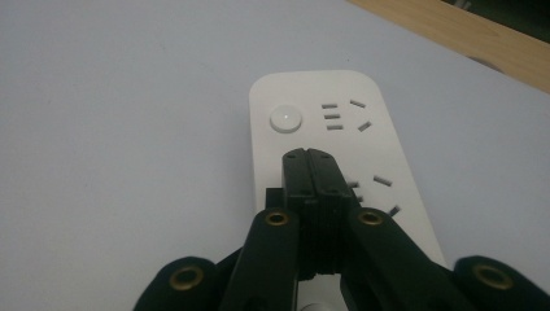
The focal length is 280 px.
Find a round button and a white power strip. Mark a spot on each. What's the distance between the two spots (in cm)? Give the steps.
Round button: at (286, 119), depth ≈ 12.5 cm
White power strip: at (318, 109), depth ≈ 13.0 cm
Gap in the image plane ≈ 1.6 cm
Depth gap = 13.0 - 12.5 = 0.5 cm
Total distance = √(gap in the image plane² + depth gap²) = √(1.6² + 0.5²) = 1.7 cm
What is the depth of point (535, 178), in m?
0.154
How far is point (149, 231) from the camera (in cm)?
13.1
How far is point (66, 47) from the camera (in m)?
0.192
